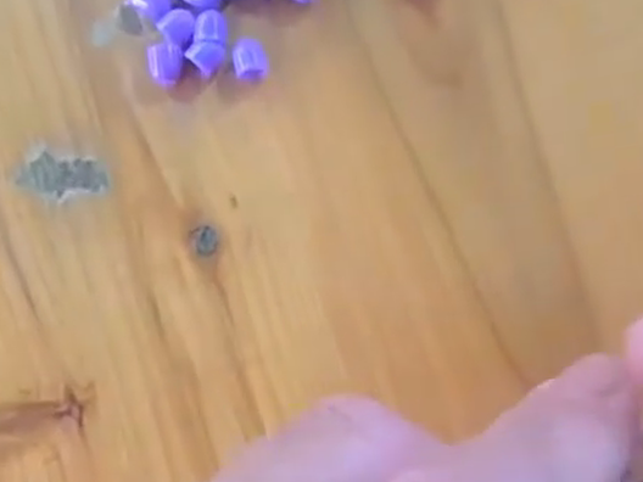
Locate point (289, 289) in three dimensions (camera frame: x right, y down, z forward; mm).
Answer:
(-8, 12, 210)

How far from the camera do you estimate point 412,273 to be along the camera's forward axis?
0.207 metres

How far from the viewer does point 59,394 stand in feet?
0.696

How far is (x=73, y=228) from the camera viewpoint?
22.0 cm

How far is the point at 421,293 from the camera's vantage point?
0.676 feet

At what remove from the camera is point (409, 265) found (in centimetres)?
20.7

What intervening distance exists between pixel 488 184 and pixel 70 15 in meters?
0.117

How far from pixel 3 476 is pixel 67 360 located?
32 millimetres

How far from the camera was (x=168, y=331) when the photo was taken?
0.211 metres

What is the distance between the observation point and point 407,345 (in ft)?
0.672

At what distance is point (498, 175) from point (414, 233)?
0.080 ft

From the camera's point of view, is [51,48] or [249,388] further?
[51,48]

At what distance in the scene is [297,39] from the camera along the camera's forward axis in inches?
8.67

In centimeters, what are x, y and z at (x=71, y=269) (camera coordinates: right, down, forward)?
(-6.3, 0.7, 21.7)

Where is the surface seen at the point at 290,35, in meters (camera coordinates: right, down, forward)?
(-0.008, -0.052, 0.221)

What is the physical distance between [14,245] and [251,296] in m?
0.063

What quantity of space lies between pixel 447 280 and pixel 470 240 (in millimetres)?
11

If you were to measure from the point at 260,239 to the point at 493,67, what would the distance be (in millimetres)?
71

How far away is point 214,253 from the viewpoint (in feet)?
0.701

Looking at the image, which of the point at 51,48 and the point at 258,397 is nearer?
the point at 258,397
